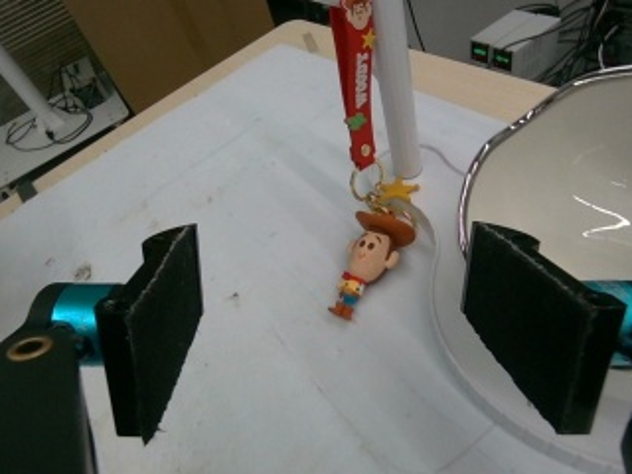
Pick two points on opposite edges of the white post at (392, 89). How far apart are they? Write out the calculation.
Physical span ≈ 1.9 cm
Edges: (379, 91), (411, 87)
Span in pixels = sqrt((411 - 379)^2 + (91 - 87)^2) = 32 px
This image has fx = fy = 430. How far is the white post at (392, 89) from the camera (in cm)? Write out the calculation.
Depth = focal length * physical span / span in pixels = 430 * 1.9 / 32 = 25.5 cm
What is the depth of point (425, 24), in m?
1.71
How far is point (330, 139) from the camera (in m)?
0.38
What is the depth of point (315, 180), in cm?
35.4
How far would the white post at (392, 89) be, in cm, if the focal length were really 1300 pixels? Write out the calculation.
Depth = focal length * physical span / span in pixels = 1300 * 1.9 / 32 = 77.2 cm
